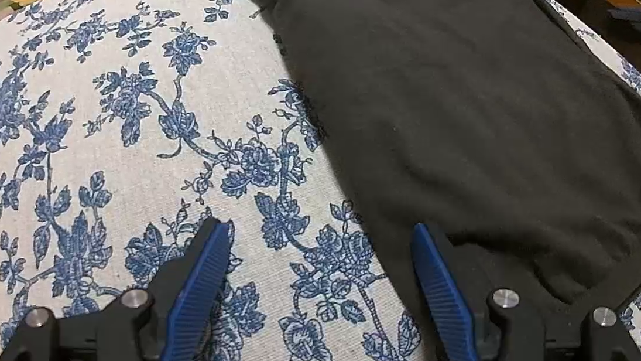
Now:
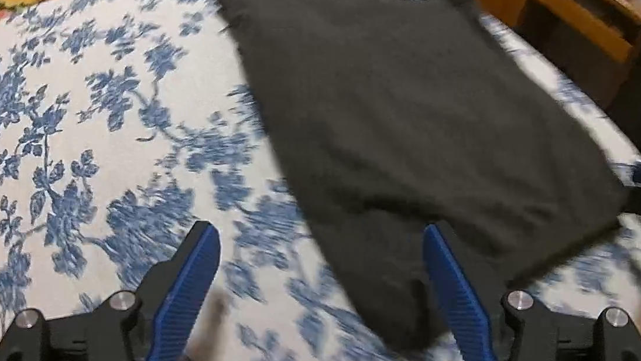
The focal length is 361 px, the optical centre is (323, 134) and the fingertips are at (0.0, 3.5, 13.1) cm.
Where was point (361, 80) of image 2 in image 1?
[421, 70]
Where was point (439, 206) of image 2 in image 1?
[526, 225]
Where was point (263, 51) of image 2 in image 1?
[306, 38]
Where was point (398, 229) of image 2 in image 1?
[489, 261]
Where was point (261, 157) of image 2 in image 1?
[317, 174]
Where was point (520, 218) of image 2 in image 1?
[611, 232]
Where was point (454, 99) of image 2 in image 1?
[524, 91]
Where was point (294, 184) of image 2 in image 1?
[362, 208]
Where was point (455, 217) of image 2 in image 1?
[544, 237]
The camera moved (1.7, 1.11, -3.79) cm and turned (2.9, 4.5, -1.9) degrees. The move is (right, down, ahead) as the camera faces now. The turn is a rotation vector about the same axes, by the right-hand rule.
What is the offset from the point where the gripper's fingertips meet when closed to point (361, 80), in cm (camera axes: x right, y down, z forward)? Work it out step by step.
In image 1: (421, 70)
Lens distortion: too large to triangulate
Depth by eye ~ 21.5 cm
Right of the camera = (x - centre x) * depth / focal length = (361 - 323) * 21.5 / 361 = 2.3 cm
Down from the camera = (y - centre y) * depth / focal length = (80 - 134) * 21.5 / 361 = -3.2 cm
From the fingertips = (right, down, depth) - fingertips = (2.3, -3.2, 21.5) - (0.0, 3.5, 13.1) = (2.3, -6.7, 8.4) cm
Would the fingertips close on that exact spot? no
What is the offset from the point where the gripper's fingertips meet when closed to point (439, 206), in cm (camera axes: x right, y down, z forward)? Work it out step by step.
In image 1: (526, 225)
Lens distortion: too large to triangulate
Depth by eye ~ 16.3 cm
Right of the camera ~ 5.5 cm
Down from the camera ~ 3.4 cm
From the fingertips = (right, down, depth) - fingertips = (5.5, 3.4, 16.3) - (0.0, 3.5, 13.1) = (5.5, -0.1, 3.2) cm
Would the fingertips close on that exact spot? no
